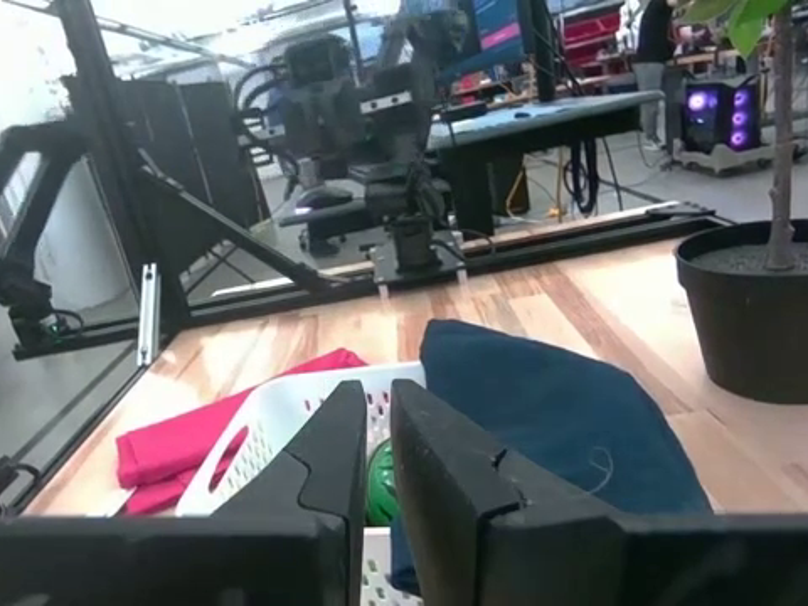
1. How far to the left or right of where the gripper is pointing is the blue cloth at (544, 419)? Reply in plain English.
The left/right displacement of the blue cloth at (544, 419) relative to the tool tip is 0.101 m to the right.
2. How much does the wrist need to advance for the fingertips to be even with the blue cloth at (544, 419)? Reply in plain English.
To be level with the blue cloth at (544, 419), the gripper must still advance 0.142 m.
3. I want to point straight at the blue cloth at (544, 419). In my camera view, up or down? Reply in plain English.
To face the blue cloth at (544, 419) head-on, the arm should shift in its camera frame down.
